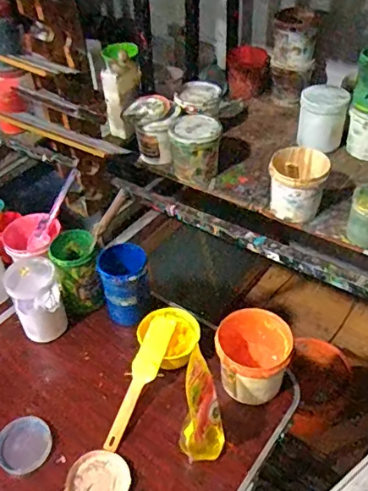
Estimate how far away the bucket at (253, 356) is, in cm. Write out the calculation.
Endpoints: (255, 307), (255, 406)
Real size ≈ 17.3 cm
Size in the image = 406 − 307 = 99 px
Focal length ≈ 490 px
Depth = focal length × real size / size in the image = 490 × 17.3 / 99 = 85.6 cm
